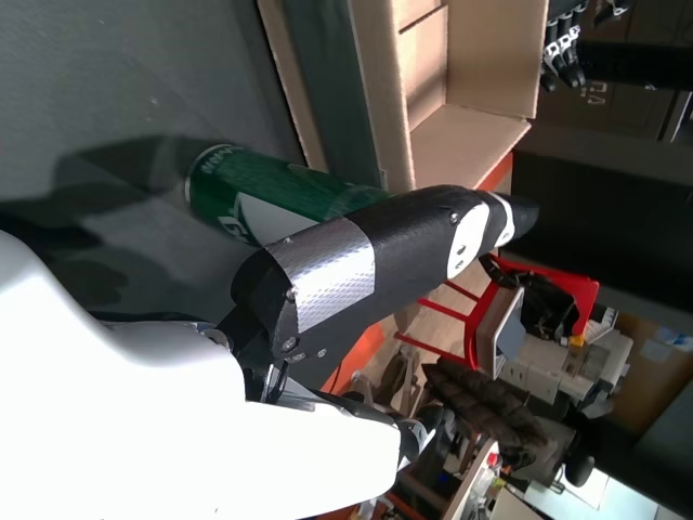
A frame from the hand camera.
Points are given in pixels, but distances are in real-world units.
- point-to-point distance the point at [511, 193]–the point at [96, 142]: 3.228 metres
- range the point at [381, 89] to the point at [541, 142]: 2.665 metres
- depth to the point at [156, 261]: 0.245 metres
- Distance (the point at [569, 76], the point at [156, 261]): 0.411 metres
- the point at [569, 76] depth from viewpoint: 0.414 metres
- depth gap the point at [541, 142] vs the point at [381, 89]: 2.326 metres
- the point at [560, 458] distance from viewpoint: 2.892 metres
